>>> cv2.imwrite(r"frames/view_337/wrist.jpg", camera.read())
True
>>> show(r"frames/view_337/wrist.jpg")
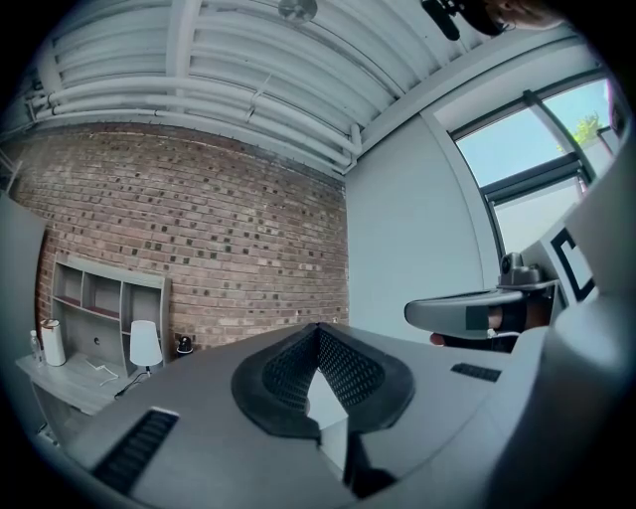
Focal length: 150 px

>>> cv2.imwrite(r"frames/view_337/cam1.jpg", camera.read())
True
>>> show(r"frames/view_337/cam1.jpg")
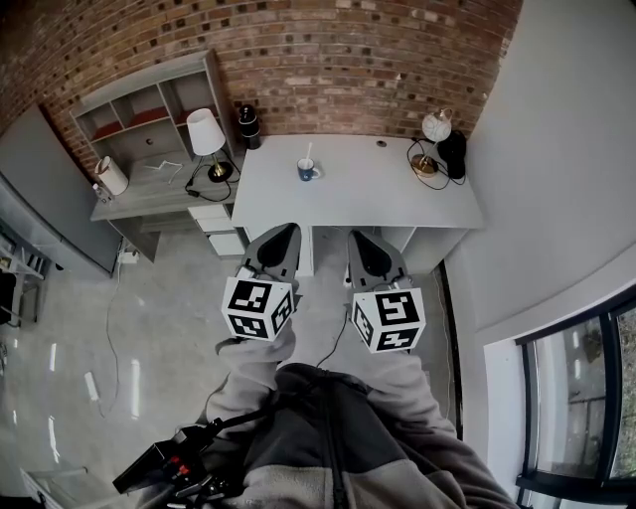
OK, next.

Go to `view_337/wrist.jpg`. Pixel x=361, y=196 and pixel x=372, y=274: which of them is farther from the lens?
pixel x=361, y=196
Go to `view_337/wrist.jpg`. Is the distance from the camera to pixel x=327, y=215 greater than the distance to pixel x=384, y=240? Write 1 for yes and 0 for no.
1
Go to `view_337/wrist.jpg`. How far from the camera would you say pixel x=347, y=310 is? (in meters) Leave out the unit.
1.34
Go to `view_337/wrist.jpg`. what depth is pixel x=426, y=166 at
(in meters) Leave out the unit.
0.98
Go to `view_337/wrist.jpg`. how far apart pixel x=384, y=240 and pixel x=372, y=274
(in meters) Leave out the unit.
0.32
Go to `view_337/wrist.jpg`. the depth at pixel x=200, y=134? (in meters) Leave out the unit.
0.89
